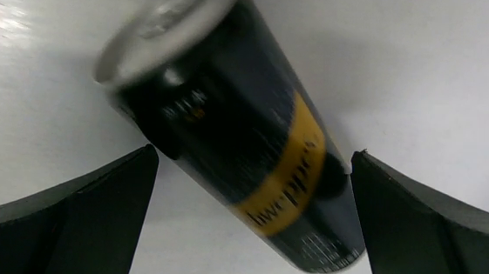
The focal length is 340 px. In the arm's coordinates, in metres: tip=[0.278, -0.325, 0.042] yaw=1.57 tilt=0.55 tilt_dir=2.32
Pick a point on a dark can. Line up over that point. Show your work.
Dark can: at (196, 70)
Where the gripper would land: (252, 156)
Gap right in the image ≈ -0.026 m
Gap up in the image ≈ 0.055 m
Image right, in the arm's axes = (cos(yaw), sin(yaw)) = (cos(1.57), sin(1.57)) = (0.001, 1.000)
Image up, in the arm's axes = (-sin(yaw), cos(yaw)) = (-1.000, 0.001)
Move = gap right × image right + gap up × image up = -0.026 × (0.001, 1.000) + 0.055 × (-1.000, 0.001) = (-0.055, -0.026) m
New position = tip + move = (0.278, -0.325) + (-0.055, -0.026) = (0.223, -0.351) m
Length of the move = √((-0.055)² + (-0.026)²) = 0.061 m
Lined up before moving (within 0.02 m)? 0.061 ≥ 0.02, so no
